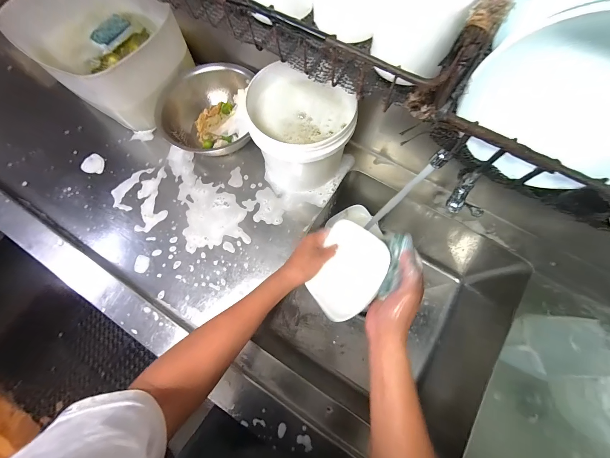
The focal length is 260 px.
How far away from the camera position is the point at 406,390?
13.60 inches

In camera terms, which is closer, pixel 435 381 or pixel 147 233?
pixel 147 233

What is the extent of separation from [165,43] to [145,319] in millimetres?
613

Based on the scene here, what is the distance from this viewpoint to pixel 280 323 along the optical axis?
0.85 m

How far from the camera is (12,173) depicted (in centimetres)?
67.9

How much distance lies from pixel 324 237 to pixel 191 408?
331mm

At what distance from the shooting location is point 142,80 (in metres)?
0.59

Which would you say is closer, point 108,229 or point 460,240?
point 108,229

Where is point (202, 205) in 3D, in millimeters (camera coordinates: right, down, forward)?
(-257, -58, 659)

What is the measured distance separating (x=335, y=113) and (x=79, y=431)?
0.60 m

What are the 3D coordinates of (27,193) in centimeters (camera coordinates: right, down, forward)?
(-71.0, -9.1, 67.1)

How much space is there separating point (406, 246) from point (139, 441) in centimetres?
37.2

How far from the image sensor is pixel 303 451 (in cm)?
47.5

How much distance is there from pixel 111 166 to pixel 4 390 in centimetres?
146.6

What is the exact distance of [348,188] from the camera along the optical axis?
737 mm

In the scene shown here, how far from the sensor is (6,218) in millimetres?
628

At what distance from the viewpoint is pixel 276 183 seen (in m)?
0.67

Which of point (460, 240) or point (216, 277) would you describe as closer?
point (216, 277)

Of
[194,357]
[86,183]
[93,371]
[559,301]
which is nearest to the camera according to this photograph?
[194,357]

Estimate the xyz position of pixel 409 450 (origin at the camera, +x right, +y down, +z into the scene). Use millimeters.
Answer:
(125, 265, 315)

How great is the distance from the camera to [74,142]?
72.0 cm

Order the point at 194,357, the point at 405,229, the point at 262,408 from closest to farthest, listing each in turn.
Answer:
the point at 194,357
the point at 262,408
the point at 405,229

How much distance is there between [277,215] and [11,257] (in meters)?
1.32
